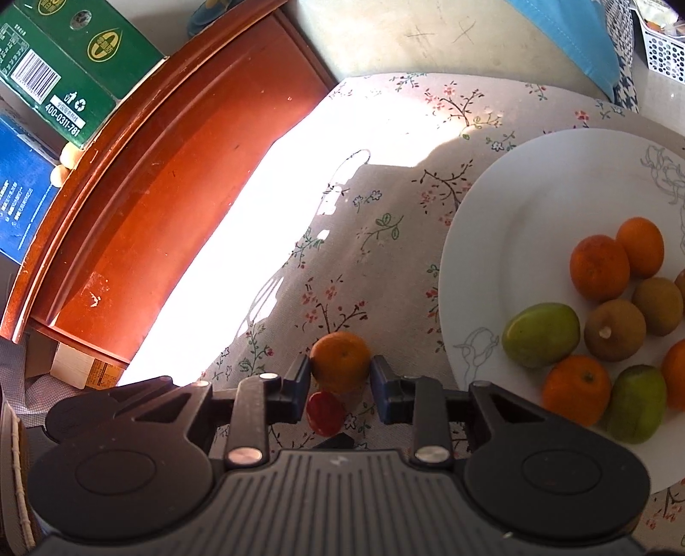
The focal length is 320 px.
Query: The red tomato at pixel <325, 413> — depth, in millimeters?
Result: It's 163 millimetres away.
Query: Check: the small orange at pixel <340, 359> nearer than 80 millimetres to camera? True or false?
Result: False
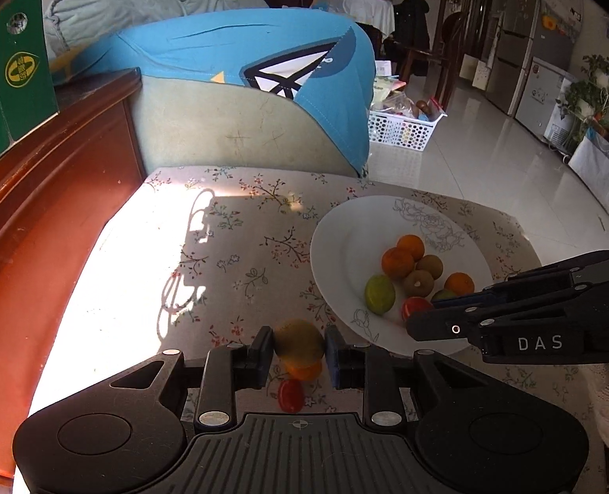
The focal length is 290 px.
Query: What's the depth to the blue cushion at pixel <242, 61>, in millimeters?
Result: Maybe 289 millimetres.
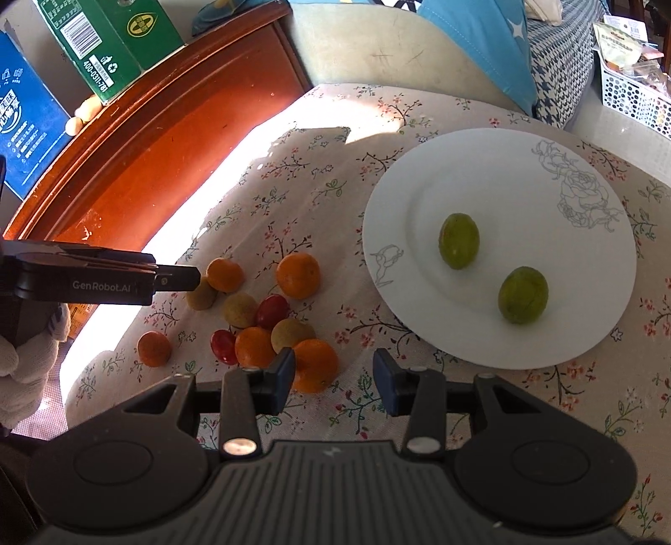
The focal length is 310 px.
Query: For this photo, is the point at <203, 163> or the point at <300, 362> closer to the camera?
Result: the point at <300, 362>
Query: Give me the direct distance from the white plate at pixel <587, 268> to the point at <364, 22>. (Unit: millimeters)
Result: About 342 millimetres apart.
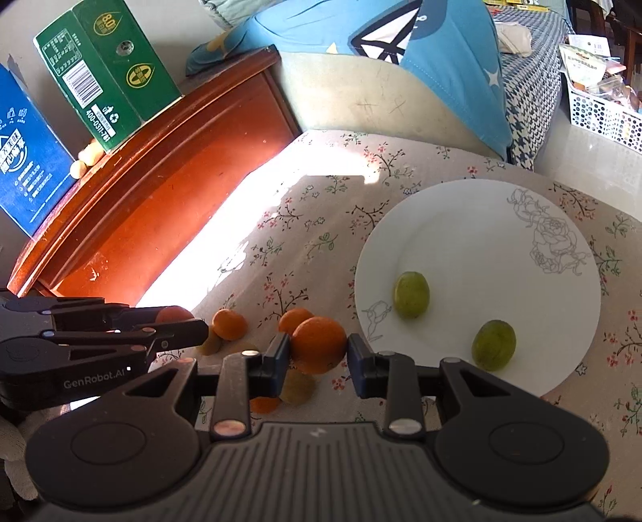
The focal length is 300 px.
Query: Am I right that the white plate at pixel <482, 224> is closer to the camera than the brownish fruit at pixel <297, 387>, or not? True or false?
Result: False
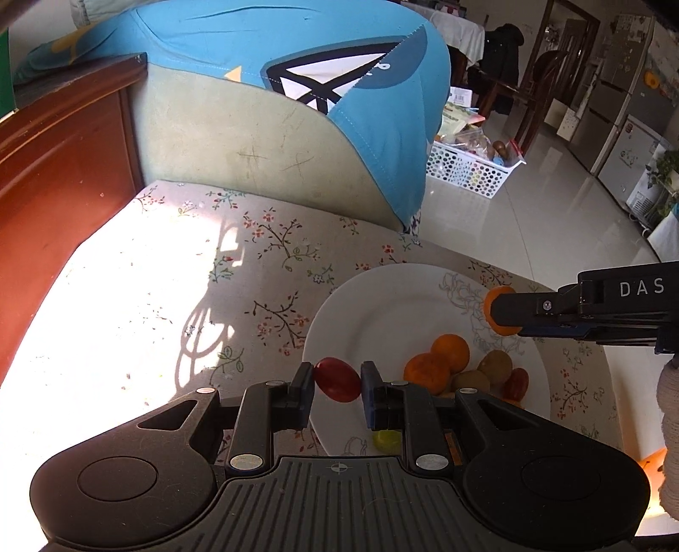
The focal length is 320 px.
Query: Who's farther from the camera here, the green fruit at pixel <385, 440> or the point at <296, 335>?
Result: I'd go with the point at <296, 335>.
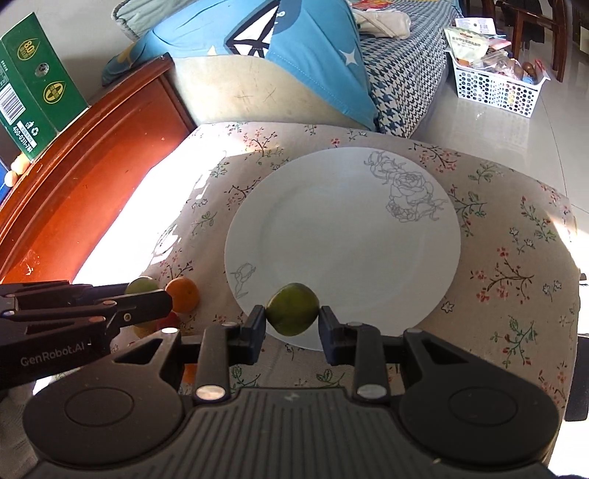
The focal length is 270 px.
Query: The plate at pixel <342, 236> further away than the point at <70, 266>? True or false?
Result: False
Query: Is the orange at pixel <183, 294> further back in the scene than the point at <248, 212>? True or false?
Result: False
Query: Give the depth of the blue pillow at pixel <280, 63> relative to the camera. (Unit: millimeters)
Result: Estimated at 271 millimetres.
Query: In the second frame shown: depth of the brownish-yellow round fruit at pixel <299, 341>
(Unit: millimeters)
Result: Roughly 134 millimetres from the viewpoint.
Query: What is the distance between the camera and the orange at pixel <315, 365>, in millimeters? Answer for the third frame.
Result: Approximately 173 millimetres.
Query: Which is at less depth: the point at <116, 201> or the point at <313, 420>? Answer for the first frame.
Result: The point at <313, 420>, I think.
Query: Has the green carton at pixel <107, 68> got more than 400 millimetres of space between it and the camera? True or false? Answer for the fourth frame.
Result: False
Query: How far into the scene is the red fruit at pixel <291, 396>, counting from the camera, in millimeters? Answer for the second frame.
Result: 193 millimetres.
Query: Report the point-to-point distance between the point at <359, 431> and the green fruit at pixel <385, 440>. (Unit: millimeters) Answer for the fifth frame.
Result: 20 millimetres or so.
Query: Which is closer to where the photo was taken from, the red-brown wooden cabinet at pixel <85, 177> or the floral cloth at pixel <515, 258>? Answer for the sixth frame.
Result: The floral cloth is nearer.
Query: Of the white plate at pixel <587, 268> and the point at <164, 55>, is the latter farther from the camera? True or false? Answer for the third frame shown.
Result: True
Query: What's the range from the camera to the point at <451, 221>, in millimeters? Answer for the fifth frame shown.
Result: I'd say 1005 millimetres.
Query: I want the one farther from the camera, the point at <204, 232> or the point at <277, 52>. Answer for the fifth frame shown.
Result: The point at <204, 232> is the farther one.
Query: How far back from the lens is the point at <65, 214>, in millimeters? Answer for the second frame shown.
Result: 229 millimetres.
